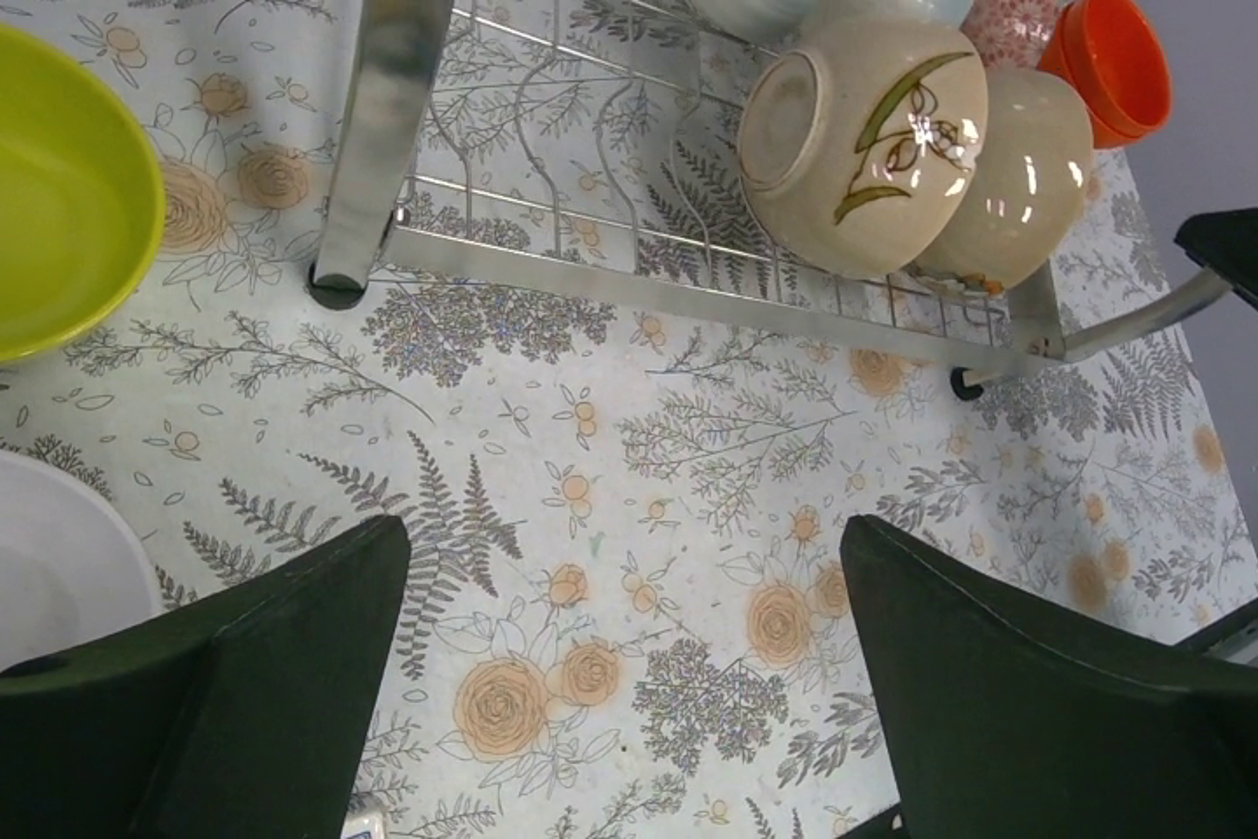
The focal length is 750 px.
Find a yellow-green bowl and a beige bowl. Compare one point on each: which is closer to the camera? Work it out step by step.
Yellow-green bowl: pixel (27, 165), depth ≈ 26.1 cm
Beige bowl: pixel (865, 114), depth ≈ 29.8 cm
Compare the depths: 26.1 < 29.8
Closer to the camera: yellow-green bowl
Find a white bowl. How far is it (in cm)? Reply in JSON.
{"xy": [27, 581], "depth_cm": 24.2}
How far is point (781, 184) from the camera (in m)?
0.32
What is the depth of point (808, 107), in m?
0.31
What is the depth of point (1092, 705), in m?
0.07
